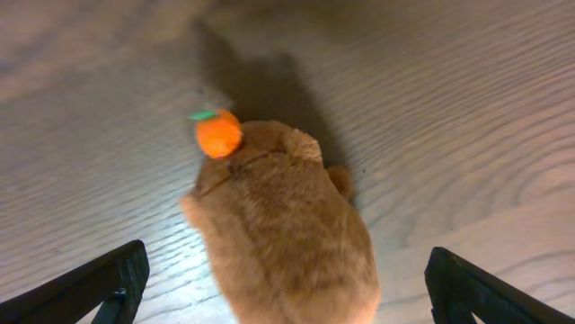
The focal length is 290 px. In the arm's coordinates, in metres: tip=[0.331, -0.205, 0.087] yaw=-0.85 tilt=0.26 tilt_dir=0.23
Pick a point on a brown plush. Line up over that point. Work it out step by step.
Brown plush: pixel (270, 211)
Spot straight below the gripper: (277, 234)
Error right in the image: about -0.003 m
Error up in the image: about 0.008 m
Image right, in the arm's axes = (cos(yaw), sin(yaw)) = (cos(-0.85), sin(-0.85)) = (0.660, -0.751)
Image up, in the arm's axes = (-sin(yaw), cos(yaw)) = (0.751, 0.660)
Move = error right * image right + error up * image up = -0.003 * (0.660, -0.751) + 0.008 * (0.751, 0.660) = (0.004, 0.008) m
New position = tip + move = (0.331, -0.205) + (0.004, 0.008) = (0.335, -0.197) m
Distance to move = sqrt(0.004^2 + 0.008^2) = 0.009 m
Lined up before the move (within 0.02 m)? 0.009 < 0.02, so yes
